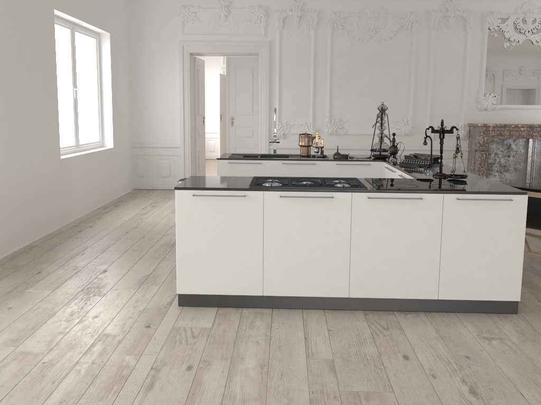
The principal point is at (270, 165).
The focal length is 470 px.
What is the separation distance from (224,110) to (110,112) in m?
5.88

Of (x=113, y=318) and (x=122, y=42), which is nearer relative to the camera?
(x=113, y=318)

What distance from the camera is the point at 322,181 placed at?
3580mm

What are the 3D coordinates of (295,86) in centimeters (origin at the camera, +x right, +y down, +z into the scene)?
(43, -137, 809)

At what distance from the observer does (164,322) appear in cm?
316

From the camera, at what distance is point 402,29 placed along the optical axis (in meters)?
7.92

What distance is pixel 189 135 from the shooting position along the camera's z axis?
8251 millimetres

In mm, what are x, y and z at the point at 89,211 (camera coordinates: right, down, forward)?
(-2535, 653, 6543)

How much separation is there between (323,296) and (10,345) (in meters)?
2.03

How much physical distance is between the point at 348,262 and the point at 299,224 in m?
0.45

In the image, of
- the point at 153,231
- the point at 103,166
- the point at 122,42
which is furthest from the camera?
the point at 122,42

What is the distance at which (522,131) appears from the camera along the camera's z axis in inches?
299

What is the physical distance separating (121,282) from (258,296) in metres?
1.24

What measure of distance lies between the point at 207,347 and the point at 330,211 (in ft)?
3.96

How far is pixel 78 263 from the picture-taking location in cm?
434

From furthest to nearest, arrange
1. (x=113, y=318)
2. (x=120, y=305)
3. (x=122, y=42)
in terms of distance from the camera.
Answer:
(x=122, y=42) > (x=120, y=305) > (x=113, y=318)

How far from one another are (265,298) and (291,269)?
29 cm

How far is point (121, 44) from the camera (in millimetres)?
7733

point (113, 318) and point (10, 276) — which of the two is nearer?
point (113, 318)

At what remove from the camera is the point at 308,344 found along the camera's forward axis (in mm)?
2874

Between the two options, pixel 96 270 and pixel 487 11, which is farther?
pixel 487 11

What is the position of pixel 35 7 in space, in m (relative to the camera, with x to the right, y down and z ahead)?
(-2.55, -1.72, 5.08)

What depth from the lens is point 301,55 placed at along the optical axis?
316 inches
